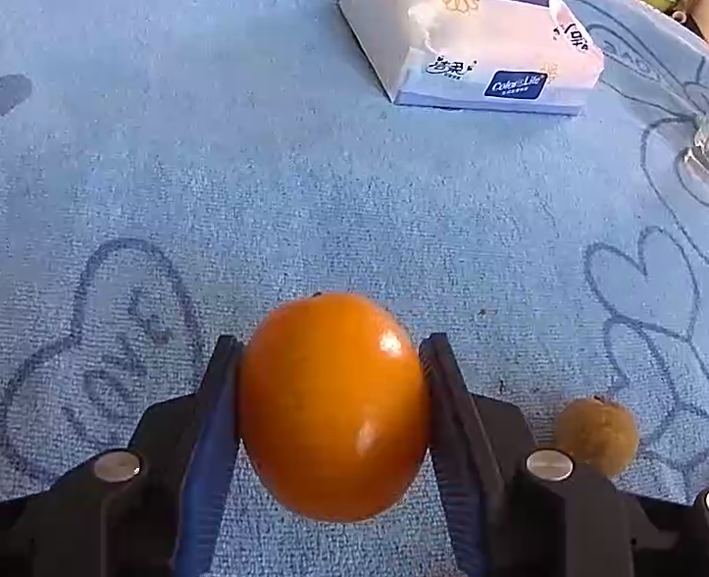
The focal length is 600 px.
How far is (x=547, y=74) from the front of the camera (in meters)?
0.28

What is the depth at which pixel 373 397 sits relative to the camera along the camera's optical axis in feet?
0.34

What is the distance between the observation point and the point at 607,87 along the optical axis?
364 mm

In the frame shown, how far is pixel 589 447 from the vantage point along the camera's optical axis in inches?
6.65

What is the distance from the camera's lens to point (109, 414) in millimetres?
151

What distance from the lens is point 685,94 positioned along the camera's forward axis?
0.39 m

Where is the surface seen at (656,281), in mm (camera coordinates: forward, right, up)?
(248, 136, -1)

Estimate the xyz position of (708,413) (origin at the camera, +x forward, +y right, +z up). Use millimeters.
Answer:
(210, 142, -55)

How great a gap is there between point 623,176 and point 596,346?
0.12 m

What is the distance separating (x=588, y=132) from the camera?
0.31 m

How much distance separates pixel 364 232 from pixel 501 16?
0.450 ft

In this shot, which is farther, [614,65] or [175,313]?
[614,65]

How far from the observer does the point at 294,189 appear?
0.22 m

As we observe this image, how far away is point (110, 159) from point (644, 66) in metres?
0.39

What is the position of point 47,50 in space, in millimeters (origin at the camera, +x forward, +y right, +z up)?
(220, -132, 98)

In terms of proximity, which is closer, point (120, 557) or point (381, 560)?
point (120, 557)

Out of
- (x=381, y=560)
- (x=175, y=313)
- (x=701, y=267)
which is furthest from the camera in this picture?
(x=701, y=267)

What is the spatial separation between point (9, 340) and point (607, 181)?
0.888 ft

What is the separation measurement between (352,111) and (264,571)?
19.0 cm

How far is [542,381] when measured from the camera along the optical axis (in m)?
0.20

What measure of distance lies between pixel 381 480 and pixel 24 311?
115mm

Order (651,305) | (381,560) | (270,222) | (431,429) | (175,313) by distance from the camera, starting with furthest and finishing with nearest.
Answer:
(651,305), (270,222), (175,313), (381,560), (431,429)

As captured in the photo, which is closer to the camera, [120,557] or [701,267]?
[120,557]
